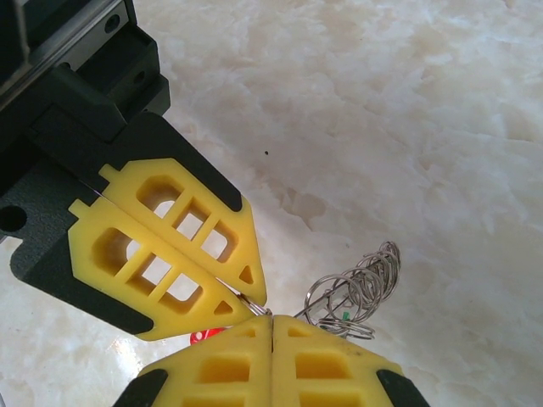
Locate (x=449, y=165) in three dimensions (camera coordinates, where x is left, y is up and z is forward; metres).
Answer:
(-0.149, 0.035, 0.279)

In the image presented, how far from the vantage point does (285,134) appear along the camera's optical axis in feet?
1.049

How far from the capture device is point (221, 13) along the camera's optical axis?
1.352 feet

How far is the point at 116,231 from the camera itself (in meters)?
0.088

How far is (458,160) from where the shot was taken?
28.0 cm

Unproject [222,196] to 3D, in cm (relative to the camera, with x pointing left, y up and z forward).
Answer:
(1.5, 0.3, 10.0)

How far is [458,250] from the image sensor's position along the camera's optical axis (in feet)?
0.820

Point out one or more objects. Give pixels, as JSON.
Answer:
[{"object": "keyring", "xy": [361, 284]}, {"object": "green tag", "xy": [346, 316]}]

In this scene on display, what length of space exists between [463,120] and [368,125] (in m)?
0.082

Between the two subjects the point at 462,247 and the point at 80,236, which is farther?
the point at 462,247

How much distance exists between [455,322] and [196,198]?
217 millimetres

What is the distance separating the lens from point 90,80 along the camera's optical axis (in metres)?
0.103

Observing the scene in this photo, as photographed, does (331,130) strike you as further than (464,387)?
Yes

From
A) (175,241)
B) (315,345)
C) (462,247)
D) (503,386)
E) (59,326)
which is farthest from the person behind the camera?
(59,326)

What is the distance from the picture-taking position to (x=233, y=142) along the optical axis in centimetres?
32.6

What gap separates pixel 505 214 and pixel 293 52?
25.8 centimetres

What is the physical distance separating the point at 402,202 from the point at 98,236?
0.242 m

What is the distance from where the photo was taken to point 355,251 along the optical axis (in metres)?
0.262
